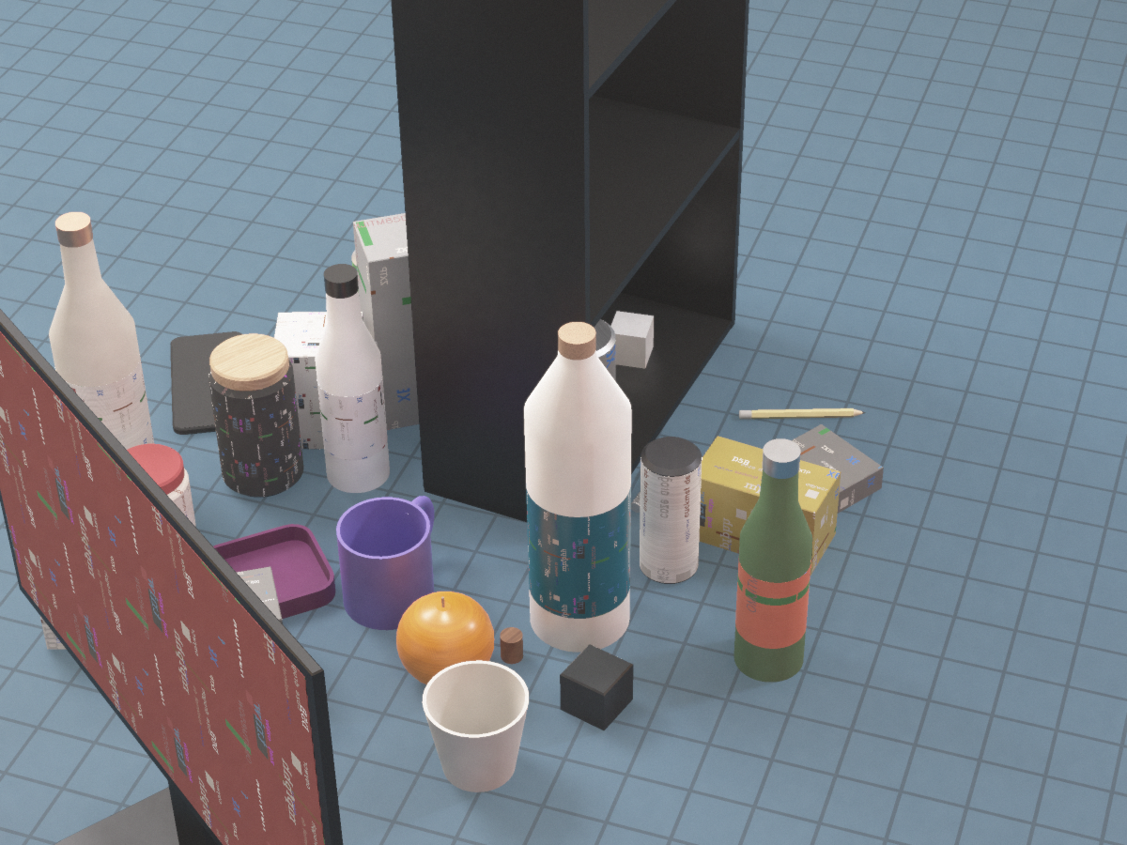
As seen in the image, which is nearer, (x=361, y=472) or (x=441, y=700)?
(x=441, y=700)

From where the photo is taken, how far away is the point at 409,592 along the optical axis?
6.388 ft

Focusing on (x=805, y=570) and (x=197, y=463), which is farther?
(x=197, y=463)

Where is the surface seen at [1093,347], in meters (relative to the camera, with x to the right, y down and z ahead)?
(0.539, -0.076, 2.276)

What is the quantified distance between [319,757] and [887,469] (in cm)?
93.4

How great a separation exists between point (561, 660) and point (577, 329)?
12.48 inches

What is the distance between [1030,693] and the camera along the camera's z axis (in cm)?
189.6

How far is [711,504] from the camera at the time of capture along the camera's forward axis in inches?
79.42

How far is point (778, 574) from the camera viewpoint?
1.83 meters

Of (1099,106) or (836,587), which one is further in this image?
(1099,106)

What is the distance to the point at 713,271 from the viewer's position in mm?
2277

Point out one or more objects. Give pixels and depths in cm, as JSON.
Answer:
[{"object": "cylinder", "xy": [511, 645], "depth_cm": 191.7}, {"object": "bottle", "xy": [98, 339], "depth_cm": 197.5}]

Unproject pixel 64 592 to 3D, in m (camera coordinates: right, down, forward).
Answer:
(-0.377, 0.129, 1.690)

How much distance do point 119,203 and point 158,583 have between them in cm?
112.1

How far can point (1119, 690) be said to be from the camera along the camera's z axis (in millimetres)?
1898

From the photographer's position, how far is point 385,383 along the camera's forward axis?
84.61 inches

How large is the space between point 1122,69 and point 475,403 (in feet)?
3.65

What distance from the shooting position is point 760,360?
89.24 inches
